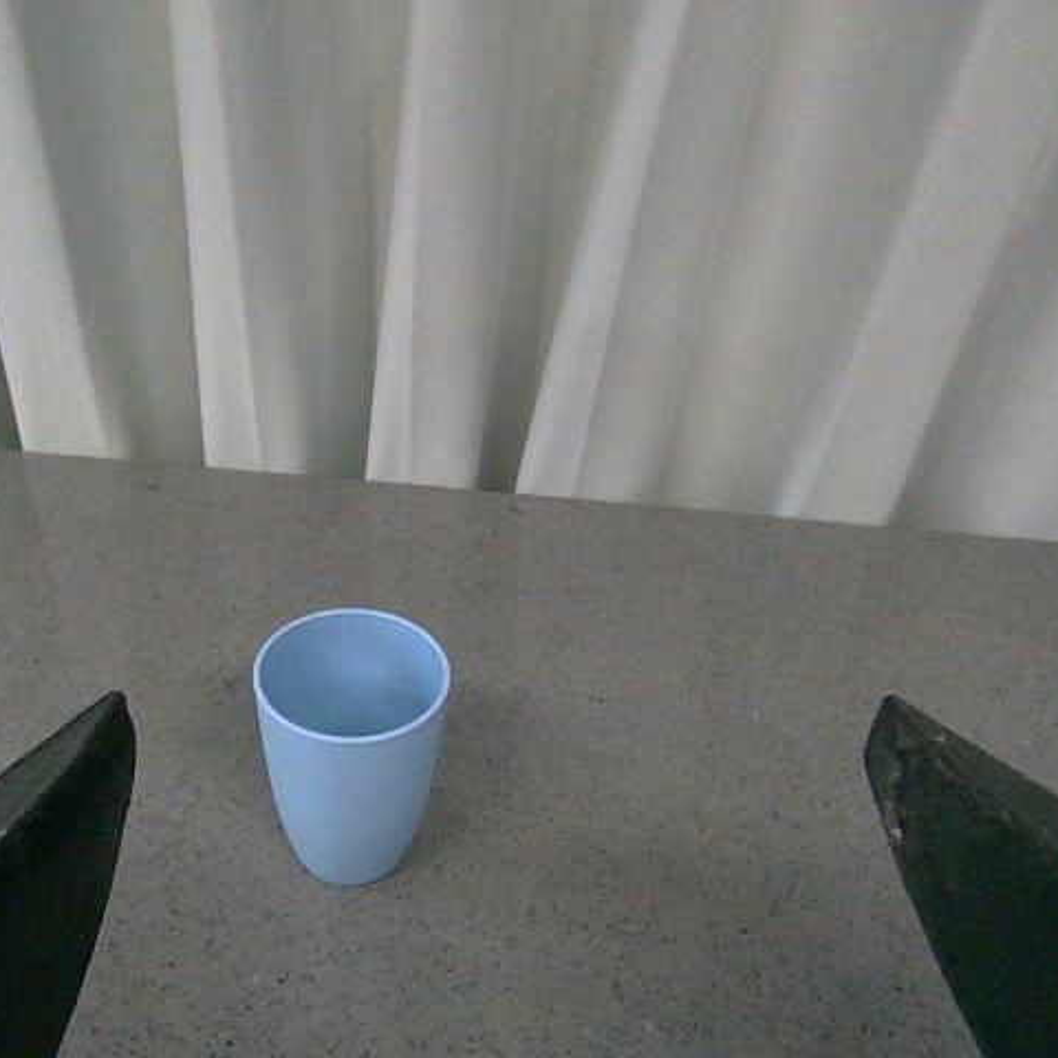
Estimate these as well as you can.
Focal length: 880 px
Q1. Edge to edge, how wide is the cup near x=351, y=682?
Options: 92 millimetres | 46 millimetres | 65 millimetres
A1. 65 millimetres

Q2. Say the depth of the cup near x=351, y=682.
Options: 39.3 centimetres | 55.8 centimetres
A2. 39.3 centimetres

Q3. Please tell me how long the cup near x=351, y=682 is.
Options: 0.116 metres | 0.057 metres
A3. 0.116 metres

